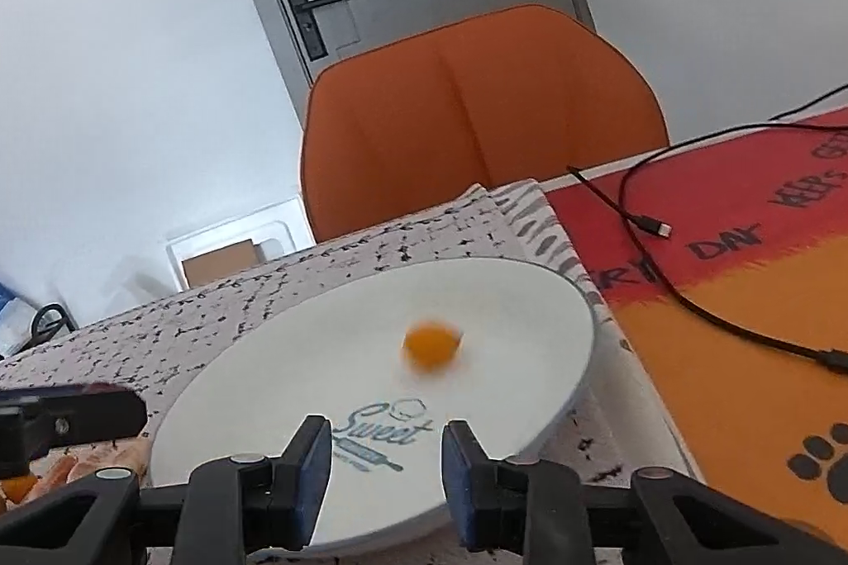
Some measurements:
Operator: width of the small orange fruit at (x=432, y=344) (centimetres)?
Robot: 2.6
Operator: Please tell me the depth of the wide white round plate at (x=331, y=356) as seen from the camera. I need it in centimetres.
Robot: 33.8
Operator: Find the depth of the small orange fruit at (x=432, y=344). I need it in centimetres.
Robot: 30.5
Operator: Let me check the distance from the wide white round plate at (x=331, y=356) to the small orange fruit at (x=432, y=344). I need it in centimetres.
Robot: 6.3
